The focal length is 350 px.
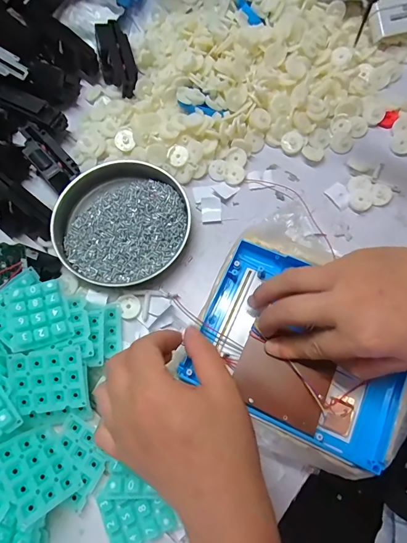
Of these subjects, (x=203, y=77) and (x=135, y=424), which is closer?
(x=135, y=424)

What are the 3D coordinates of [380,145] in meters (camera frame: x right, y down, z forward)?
(0.194, -0.138, 0.386)

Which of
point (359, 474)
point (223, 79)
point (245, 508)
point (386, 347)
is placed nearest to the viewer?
point (245, 508)

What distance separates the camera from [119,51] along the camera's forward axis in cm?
41.9

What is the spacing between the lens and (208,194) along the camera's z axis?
381 millimetres

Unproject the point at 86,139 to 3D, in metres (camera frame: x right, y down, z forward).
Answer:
(-0.134, -0.151, 0.404)

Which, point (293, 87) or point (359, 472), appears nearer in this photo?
point (359, 472)

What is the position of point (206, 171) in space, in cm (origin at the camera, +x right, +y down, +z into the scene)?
(0.3, -10.9, 38.7)

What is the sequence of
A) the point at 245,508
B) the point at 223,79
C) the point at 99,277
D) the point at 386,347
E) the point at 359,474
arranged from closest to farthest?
the point at 245,508 < the point at 386,347 < the point at 359,474 < the point at 99,277 < the point at 223,79

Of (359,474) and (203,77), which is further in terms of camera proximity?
(203,77)

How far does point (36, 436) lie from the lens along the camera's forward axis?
28.6 cm

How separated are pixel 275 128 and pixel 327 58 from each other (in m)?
0.11

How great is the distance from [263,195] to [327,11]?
0.25 meters

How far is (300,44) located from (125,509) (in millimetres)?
491

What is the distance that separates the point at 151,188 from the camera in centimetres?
37.4

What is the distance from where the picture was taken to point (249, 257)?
316 mm

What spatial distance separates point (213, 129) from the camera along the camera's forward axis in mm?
381

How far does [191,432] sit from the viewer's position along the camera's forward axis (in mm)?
202

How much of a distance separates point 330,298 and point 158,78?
1.089ft

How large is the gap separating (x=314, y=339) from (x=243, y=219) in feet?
0.53

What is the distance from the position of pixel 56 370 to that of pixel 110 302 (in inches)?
3.15

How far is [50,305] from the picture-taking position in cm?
31.3

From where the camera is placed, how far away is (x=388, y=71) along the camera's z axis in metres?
0.41
